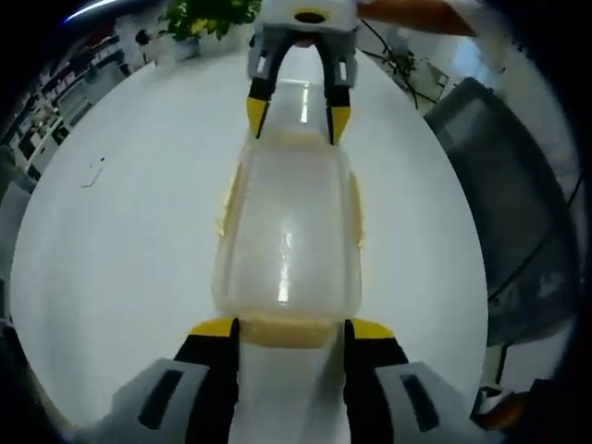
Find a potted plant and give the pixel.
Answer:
(203, 14)

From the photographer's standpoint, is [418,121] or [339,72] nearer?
[339,72]

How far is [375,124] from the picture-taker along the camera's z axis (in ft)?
0.802

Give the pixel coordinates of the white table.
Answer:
(120, 259)

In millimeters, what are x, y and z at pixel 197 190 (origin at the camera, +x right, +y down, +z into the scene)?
(-94, -38, 173)

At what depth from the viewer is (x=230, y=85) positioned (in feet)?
0.924

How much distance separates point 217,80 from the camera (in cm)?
29.7

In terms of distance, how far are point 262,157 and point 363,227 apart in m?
0.122

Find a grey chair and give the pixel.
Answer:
(499, 185)

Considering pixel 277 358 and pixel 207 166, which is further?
pixel 207 166

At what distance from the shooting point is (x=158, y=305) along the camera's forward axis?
4.86 inches

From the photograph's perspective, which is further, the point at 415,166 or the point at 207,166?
the point at 415,166

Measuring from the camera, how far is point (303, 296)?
136 mm

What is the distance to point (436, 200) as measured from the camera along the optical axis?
0.190 m

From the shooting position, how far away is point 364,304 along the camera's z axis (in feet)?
0.450

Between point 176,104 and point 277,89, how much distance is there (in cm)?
19.0

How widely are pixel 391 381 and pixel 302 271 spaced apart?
10.4 centimetres

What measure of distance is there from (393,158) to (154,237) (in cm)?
28.3

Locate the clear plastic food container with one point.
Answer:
(287,240)

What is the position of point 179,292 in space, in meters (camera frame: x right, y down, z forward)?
(-0.090, 0.051, 0.131)

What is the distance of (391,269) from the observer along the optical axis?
0.494ft
